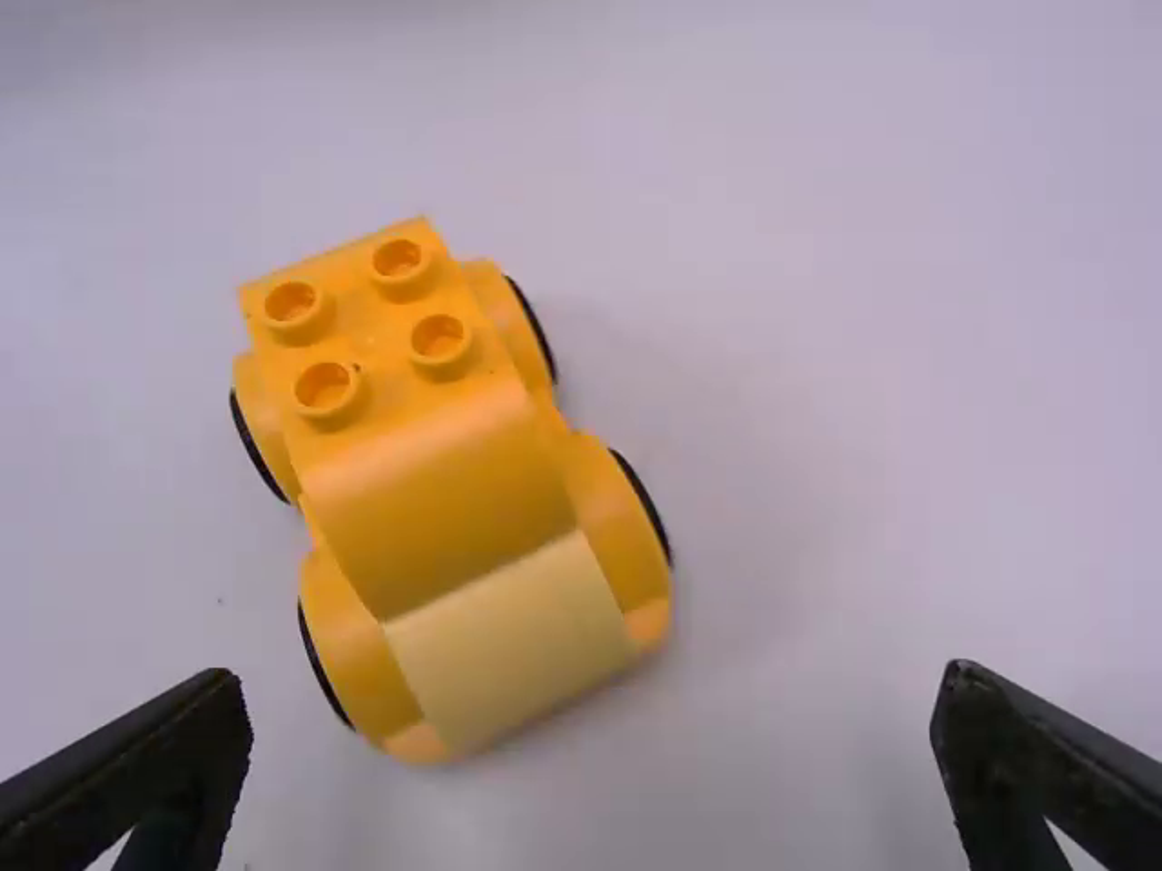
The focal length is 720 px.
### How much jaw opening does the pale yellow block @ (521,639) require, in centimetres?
around 3.2cm

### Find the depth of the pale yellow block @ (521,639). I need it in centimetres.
around 10.3cm

